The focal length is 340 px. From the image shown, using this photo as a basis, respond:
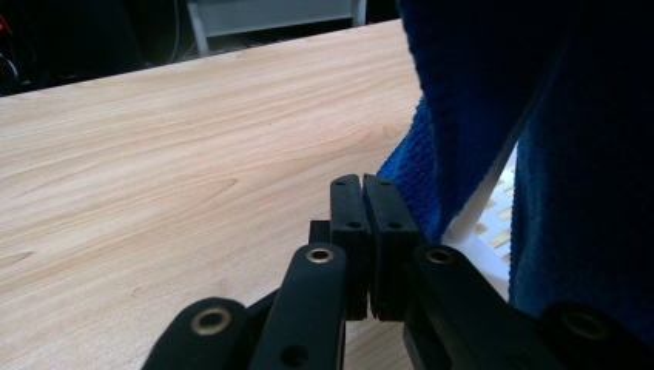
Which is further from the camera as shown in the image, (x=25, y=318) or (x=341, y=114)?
(x=341, y=114)

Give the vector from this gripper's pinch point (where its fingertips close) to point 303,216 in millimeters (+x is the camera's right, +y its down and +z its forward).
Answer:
(-22, 10, 59)

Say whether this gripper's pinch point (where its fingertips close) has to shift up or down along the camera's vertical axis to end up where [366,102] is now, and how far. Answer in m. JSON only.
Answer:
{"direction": "up", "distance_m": 0.069}

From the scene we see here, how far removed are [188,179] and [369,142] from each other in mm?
112

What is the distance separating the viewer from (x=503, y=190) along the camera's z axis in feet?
0.549

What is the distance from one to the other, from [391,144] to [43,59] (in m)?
1.816

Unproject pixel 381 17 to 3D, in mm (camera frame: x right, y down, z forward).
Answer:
(349, -1041, 2073)

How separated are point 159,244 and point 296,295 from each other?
0.124m

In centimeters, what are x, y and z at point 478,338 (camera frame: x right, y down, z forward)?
(2.3, 2.4, 5.1)

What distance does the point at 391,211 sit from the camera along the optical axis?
8.6 cm

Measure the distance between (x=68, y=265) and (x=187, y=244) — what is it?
0.170ft

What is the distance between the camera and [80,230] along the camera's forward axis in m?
0.164

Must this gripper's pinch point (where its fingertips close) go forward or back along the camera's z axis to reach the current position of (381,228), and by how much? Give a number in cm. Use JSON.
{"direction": "back", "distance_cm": 3.4}

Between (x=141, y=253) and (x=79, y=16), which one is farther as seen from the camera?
(x=79, y=16)

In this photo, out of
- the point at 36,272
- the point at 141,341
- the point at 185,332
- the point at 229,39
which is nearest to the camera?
the point at 185,332

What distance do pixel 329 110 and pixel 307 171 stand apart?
69 mm

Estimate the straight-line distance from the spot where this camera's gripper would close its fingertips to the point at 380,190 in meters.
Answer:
0.015

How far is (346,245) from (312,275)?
0.64 inches

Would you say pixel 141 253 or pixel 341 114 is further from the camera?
pixel 341 114

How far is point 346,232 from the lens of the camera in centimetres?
7.9

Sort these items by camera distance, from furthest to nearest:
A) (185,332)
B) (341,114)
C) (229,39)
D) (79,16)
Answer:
(229,39) → (79,16) → (341,114) → (185,332)

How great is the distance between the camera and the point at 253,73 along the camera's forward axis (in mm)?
286

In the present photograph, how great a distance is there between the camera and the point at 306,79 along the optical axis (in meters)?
0.279

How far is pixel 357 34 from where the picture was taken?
1.154ft

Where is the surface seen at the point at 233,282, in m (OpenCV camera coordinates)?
(-0.040, 0.043, 0.145)

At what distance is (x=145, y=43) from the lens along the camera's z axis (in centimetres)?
159.3

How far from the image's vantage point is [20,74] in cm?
126.8
